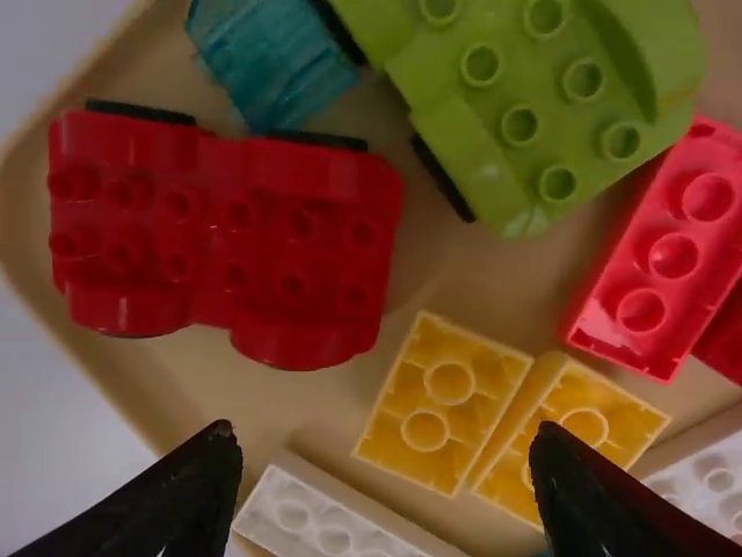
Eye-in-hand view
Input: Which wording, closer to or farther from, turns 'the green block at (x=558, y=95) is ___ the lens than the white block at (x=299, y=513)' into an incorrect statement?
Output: farther from
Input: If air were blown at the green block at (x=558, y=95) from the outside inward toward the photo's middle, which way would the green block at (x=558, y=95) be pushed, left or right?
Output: left
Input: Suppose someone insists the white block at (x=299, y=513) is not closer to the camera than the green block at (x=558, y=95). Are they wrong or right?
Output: right
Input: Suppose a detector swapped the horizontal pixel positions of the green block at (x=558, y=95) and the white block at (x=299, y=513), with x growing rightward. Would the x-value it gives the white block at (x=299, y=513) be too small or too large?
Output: too large
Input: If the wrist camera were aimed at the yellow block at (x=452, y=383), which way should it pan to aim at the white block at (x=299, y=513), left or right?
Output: left
